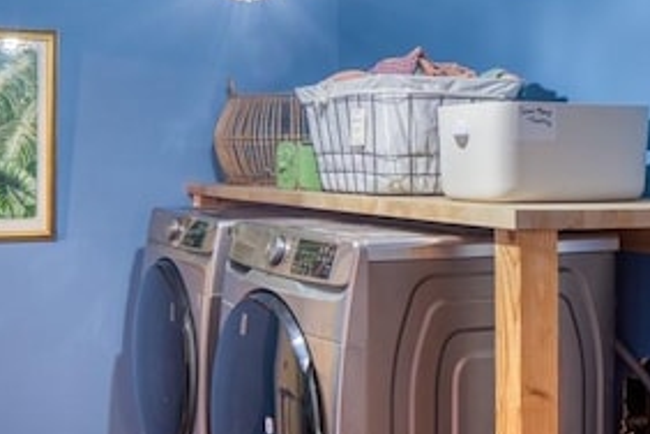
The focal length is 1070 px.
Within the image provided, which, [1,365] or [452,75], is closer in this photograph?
[452,75]

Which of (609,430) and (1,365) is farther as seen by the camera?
(1,365)

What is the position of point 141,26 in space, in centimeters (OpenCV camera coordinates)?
(-65, -66, 382)

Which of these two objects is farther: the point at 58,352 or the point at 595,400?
the point at 58,352

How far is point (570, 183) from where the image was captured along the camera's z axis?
7.10ft

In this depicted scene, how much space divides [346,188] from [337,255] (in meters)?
0.50

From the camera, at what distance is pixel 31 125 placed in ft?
12.0

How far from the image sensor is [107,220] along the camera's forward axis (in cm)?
378

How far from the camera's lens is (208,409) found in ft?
8.80

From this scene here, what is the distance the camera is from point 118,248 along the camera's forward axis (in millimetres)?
3803

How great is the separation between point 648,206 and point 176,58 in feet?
7.16

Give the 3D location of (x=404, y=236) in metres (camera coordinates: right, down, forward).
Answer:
(0.16, 0.04, 2.20)

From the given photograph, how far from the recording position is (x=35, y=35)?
3654 mm

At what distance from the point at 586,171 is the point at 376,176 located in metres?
0.48

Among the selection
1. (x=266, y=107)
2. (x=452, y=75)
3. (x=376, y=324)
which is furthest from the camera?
(x=266, y=107)

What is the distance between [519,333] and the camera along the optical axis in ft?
6.26

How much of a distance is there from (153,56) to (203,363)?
1484 millimetres

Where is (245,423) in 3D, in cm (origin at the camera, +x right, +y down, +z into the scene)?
(-18, 47, 240)

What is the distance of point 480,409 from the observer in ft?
7.18

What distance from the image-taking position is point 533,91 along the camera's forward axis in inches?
110

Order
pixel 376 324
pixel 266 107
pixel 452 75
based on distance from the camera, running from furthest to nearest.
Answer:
pixel 266 107, pixel 452 75, pixel 376 324

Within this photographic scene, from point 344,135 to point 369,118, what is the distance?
0.13 metres

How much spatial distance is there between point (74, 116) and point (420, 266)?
1984 millimetres
